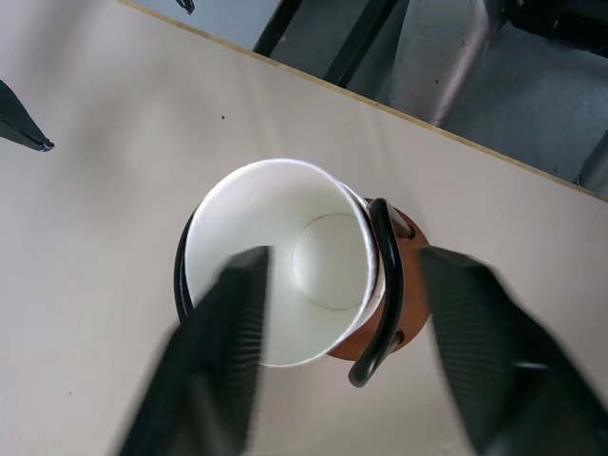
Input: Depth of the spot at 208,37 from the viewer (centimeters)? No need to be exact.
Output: 31 cm, roughly.
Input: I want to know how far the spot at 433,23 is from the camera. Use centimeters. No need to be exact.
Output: About 40 cm.
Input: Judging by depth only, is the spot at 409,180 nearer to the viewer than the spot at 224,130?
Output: yes
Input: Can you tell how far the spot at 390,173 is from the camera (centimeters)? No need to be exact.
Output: The depth is 25 cm.
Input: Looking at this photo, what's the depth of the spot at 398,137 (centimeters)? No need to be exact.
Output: Approximately 25 cm.
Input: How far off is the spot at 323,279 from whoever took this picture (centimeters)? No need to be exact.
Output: Roughly 22 cm.
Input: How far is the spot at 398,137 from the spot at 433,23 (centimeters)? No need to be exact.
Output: That's roughly 23 cm.
